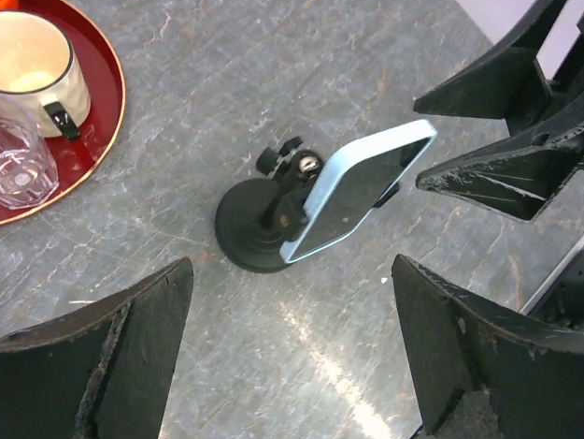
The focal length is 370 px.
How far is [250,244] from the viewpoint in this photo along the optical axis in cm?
40.5

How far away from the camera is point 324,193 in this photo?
213 mm

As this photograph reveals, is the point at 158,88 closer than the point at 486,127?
Yes

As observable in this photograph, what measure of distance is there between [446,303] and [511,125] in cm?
26.5

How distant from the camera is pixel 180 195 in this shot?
41.8 centimetres

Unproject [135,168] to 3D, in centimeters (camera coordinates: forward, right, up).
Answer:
(41.4, -17.6, 5.8)

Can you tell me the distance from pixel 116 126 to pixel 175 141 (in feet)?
0.213

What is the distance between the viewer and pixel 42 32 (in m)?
0.341

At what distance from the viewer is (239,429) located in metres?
0.363

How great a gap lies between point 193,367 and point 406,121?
0.432 m

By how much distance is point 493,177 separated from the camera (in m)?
0.238

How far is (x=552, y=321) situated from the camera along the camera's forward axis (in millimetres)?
482

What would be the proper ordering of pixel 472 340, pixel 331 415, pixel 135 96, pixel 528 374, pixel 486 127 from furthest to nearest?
pixel 486 127
pixel 135 96
pixel 331 415
pixel 472 340
pixel 528 374

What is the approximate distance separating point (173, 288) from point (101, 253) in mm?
296

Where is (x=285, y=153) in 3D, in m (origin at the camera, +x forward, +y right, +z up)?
(0.285, -0.005, 0.051)

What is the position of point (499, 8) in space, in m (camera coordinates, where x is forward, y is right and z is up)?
(0.636, 0.367, 0.372)

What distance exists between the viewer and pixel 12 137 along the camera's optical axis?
0.349 metres

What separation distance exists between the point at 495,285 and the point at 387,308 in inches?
6.71

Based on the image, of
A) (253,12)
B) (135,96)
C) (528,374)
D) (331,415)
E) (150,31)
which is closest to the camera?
(528,374)

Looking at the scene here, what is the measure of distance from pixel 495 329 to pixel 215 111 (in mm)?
438

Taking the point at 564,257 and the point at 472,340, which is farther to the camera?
the point at 564,257

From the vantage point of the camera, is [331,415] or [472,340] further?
[331,415]

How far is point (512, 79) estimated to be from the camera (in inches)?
11.10
